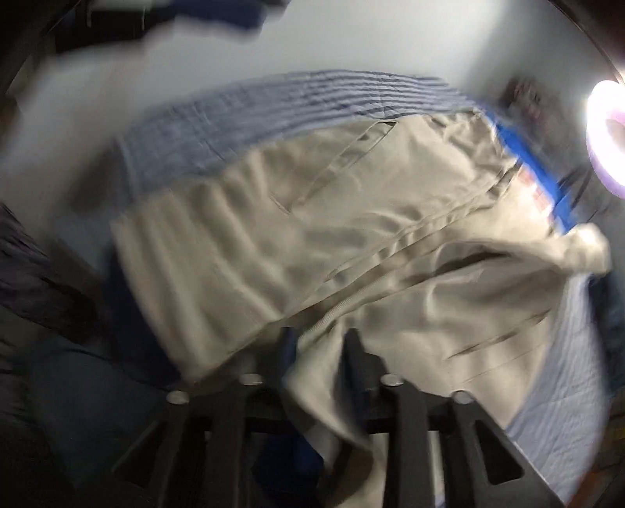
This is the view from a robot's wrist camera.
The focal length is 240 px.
closer to camera (the point at column 191, row 296 vs the point at column 403, row 277): the point at column 191, row 296
proximity winner the point at column 441, row 238 vs the point at column 294, row 312: the point at column 294, row 312
nearest to cam (the point at column 168, row 203|the point at column 375, row 180): the point at column 168, row 203
the jacket at column 332, row 219 depth estimate: 13.5 cm
distance from camera to the point at column 233, row 159: 14.9 cm
straight-line distance the point at column 403, row 277 to the jacket at column 332, row 219: 5.2 cm
measured distance the point at column 441, row 238 to the point at column 168, row 203: 17.8 cm
